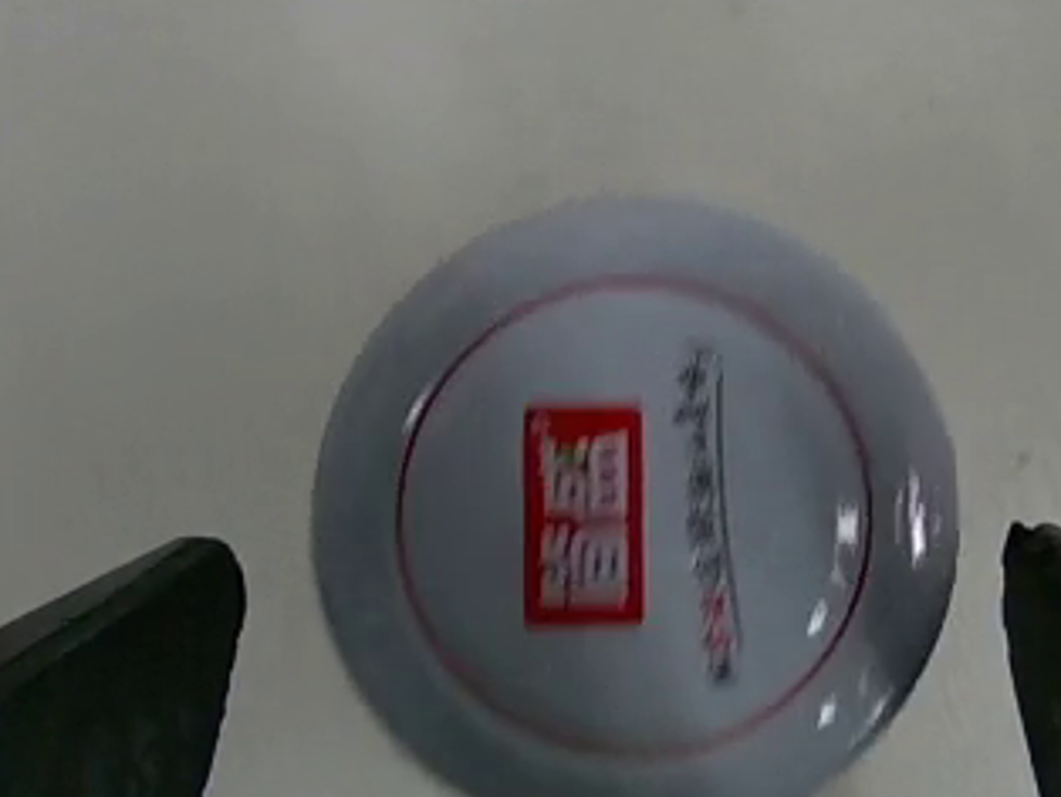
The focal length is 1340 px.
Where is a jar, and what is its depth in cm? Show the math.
Location: (633, 521)
Edge pixels: (315, 520), (954, 520)
Size in the image = 954 - 315 = 639 px
Real size: about 5.9 cm
Depth = focal length * real size / size in the image = 1340 * 5.9 / 639 = 12.4 cm
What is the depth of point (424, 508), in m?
0.12
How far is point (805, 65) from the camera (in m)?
0.22
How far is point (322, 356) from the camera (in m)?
0.22
